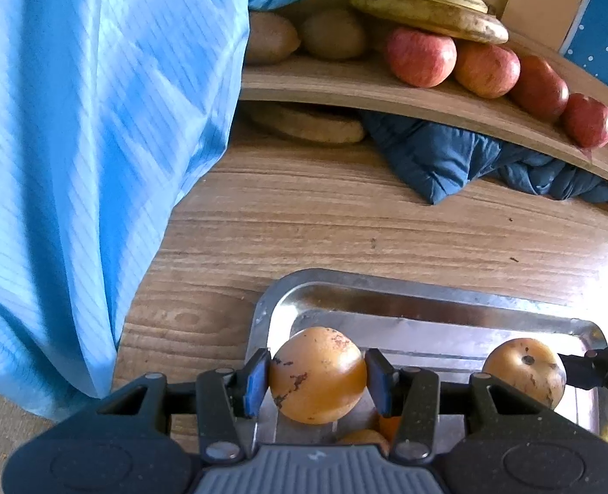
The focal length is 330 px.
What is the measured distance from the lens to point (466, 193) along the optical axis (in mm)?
273

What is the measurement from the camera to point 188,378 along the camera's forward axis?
0.171m

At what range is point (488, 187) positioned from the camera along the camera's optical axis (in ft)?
0.924

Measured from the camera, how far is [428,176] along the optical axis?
10.22 inches

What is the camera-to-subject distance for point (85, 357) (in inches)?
5.71

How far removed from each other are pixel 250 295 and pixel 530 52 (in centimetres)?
38.0

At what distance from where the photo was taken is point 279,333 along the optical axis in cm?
18.3

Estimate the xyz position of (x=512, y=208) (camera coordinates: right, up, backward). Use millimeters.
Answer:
(204, 42, -269)

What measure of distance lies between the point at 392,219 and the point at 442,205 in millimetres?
54

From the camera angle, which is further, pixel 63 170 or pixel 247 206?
pixel 247 206

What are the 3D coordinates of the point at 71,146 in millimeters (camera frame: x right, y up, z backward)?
(-100, 46, -109)

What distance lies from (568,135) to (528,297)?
203 millimetres

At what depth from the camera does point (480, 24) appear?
18.1cm

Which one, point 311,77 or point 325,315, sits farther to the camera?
point 311,77

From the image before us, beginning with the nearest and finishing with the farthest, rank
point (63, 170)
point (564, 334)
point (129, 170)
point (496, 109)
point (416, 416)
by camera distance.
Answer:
point (416, 416) < point (63, 170) < point (129, 170) < point (564, 334) < point (496, 109)

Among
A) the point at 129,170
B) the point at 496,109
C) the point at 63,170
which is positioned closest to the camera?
the point at 63,170

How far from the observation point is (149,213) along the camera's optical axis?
0.180 metres

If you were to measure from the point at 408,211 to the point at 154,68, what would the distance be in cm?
21.6

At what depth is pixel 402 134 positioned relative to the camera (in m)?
0.260

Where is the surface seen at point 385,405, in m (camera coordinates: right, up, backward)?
(0.028, -0.055, -0.100)

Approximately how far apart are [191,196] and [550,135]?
0.347 m

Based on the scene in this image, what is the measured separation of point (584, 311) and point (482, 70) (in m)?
0.229

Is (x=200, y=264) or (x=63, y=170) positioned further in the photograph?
(x=200, y=264)
